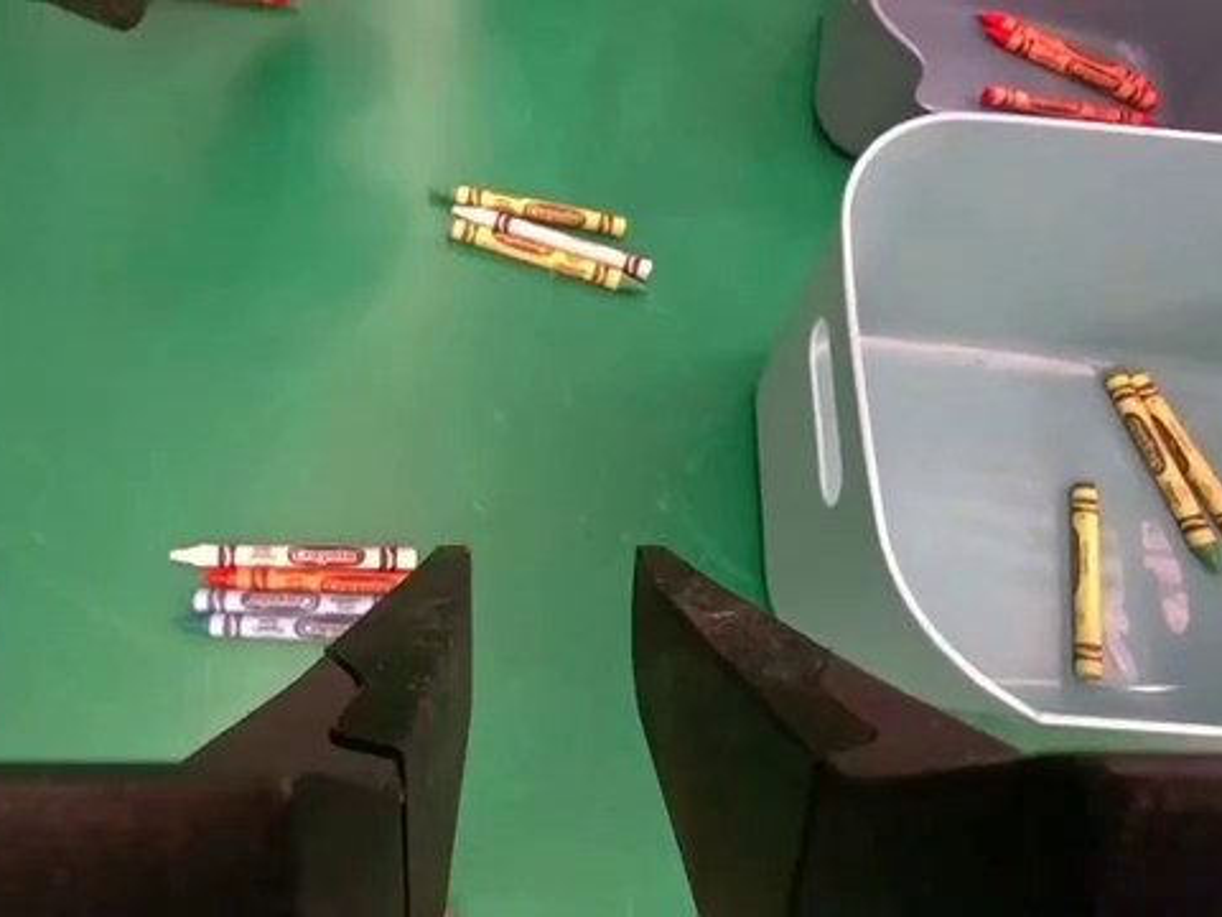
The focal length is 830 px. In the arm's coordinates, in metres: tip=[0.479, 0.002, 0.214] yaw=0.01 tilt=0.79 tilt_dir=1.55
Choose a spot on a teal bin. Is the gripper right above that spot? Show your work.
Teal bin: pixel (1062, 250)
Spot straight below the gripper: (497, 745)
Gap right in the picture ≈ 0.211 m
Gap up in the picture ≈ 0.172 m
Picture right, in the arm's axes = (cos(yaw), sin(yaw)) = (cos(0.01), sin(0.01)) = (1.000, 0.010)
Picture up, in the arm's axes = (-sin(yaw), cos(yaw)) = (-0.010, 1.000)
Move = gap right * picture right + gap up * picture up = 0.211 * (1.000, 0.010) + 0.172 * (-0.010, 1.000) = (0.209, 0.174) m
Target = tip + move = (0.479, 0.002) + (0.209, 0.174) = (0.688, 0.176) m
Distance to move = sqrt(0.209^2 + 0.174^2) = 0.272 m
Lined up (within 0.02 m)? 0.272 >= 0.02, so no
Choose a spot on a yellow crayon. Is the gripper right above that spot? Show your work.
Yellow crayon: pixel (1192, 462)
Spot straight below the gripper: (497, 745)
Gap right in the picture ≈ 0.293 m
Gap up in the picture ≈ 0.115 m
Picture right, in the arm's axes = (cos(yaw), sin(yaw)) = (cos(0.01), sin(0.01)) = (1.000, 0.010)
Picture up, in the arm's axes = (-sin(yaw), cos(yaw)) = (-0.010, 1.000)
Move = gap right * picture right + gap up * picture up = 0.293 * (1.000, 0.010) + 0.115 * (-0.010, 1.000) = (0.292, 0.118) m
Target = tip + move = (0.479, 0.002) + (0.292, 0.118) = (0.771, 0.120) m
Distance to move = sqrt(0.292^2 + 0.118^2) = 0.315 m
Lined up (within 0.02 m)? 0.315 >= 0.02, so no
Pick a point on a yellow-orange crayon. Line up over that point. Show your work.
Yellow-orange crayon: pixel (469, 233)
Spot straight below the gripper: (497, 745)
Gap right in the picture ≈ -0.014 m
Gap up in the picture ≈ 0.215 m
Picture right, in the arm's axes = (cos(yaw), sin(yaw)) = (cos(0.01), sin(0.01)) = (1.000, 0.010)
Picture up, in the arm's axes = (-sin(yaw), cos(yaw)) = (-0.010, 1.000)
Move = gap right * picture right + gap up * picture up = -0.014 * (1.000, 0.010) + 0.215 * (-0.010, 1.000) = (-0.016, 0.215) m
Target = tip + move = (0.479, 0.002) + (-0.016, 0.215) = (0.463, 0.217) m
Distance to move = sqrt((-0.016)^2 + 0.215^2) = 0.216 m
Lined up already (within 0.02 m)? 0.216 >= 0.02, so no
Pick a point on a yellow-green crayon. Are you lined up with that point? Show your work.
Yellow-green crayon: pixel (1085, 495)
Spot straight below the gripper: (497, 745)
Gap right in the picture ≈ 0.242 m
Gap up in the picture ≈ 0.099 m
Picture right, in the arm's axes = (cos(yaw), sin(yaw)) = (cos(0.01), sin(0.01)) = (1.000, 0.010)
Picture up, in the arm's axes = (-sin(yaw), cos(yaw)) = (-0.010, 1.000)
Move = gap right * picture right + gap up * picture up = 0.242 * (1.000, 0.010) + 0.099 * (-0.010, 1.000) = (0.241, 0.101) m
Target = tip + move = (0.479, 0.002) + (0.241, 0.101) = (0.720, 0.103) m
Distance to move = sqrt(0.241^2 + 0.101^2) = 0.261 m
Lined up (within 0.02 m)? 0.261 >= 0.02, so no
